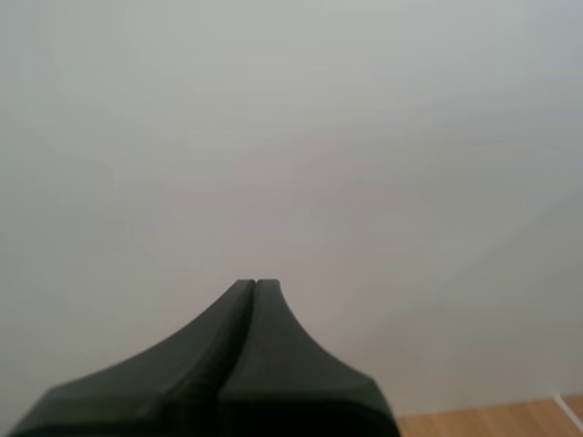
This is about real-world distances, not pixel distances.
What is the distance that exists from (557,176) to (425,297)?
224 mm

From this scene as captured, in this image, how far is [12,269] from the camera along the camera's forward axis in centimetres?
42.3

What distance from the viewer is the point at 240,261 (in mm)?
445

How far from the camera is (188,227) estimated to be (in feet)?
1.38

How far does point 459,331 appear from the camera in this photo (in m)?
0.52

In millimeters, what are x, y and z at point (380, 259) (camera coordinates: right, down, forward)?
(107, 55, 461)

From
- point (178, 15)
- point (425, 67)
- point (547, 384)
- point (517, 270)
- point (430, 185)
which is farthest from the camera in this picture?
point (547, 384)

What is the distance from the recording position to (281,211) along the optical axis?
1.383ft

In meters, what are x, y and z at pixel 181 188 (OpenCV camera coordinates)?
(-0.132, -0.032, 0.401)

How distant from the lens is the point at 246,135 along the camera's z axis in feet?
1.26

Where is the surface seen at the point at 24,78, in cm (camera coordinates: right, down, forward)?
(-26.9, -13.7, 34.5)

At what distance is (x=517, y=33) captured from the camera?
366 mm

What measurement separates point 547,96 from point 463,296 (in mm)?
271

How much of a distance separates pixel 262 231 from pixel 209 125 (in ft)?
0.45

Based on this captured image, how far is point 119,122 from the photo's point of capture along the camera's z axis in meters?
0.37

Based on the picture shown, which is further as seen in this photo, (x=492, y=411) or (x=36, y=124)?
(x=492, y=411)

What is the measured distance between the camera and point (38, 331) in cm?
46.5

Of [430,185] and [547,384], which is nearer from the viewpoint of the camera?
[430,185]

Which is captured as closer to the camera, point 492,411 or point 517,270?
point 517,270

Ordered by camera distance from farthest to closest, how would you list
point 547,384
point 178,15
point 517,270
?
point 547,384 → point 517,270 → point 178,15

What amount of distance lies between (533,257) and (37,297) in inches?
25.65

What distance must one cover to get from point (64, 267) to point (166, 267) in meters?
0.12

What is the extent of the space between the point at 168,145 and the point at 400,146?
0.26 meters
